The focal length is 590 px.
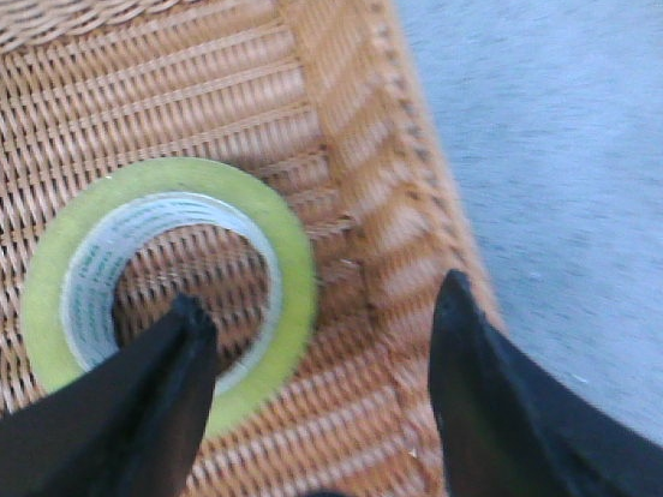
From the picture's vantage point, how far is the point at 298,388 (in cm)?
27.1

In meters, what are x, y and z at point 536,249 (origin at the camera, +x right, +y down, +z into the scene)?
(0.103, 0.000, 0.296)

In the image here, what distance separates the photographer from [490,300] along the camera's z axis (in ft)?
0.741

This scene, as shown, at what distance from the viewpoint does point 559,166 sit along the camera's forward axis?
0.302 meters

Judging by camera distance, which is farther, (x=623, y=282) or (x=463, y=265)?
(x=623, y=282)

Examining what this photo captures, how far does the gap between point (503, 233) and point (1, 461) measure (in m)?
0.264

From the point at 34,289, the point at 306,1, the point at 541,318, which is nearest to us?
the point at 34,289

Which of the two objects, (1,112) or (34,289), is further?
(1,112)

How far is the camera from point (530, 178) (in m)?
0.301

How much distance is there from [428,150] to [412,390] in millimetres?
106

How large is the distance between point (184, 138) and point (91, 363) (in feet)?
0.377

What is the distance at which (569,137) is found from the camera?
0.305 meters

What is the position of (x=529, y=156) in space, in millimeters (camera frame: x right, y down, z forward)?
(102, -48, 303)

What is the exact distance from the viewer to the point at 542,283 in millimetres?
293

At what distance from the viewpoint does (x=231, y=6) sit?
0.293 meters

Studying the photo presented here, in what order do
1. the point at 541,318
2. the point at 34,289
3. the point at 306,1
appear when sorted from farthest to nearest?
the point at 541,318 → the point at 306,1 → the point at 34,289

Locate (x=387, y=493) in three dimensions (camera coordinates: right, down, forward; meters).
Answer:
(0.025, 0.107, 0.268)

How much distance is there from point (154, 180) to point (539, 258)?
0.188m

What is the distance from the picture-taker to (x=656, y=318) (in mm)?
292

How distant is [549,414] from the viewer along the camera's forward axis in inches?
3.08

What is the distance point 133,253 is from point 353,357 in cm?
11.1

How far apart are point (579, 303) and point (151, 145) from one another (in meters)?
0.222

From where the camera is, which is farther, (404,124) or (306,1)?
(306,1)
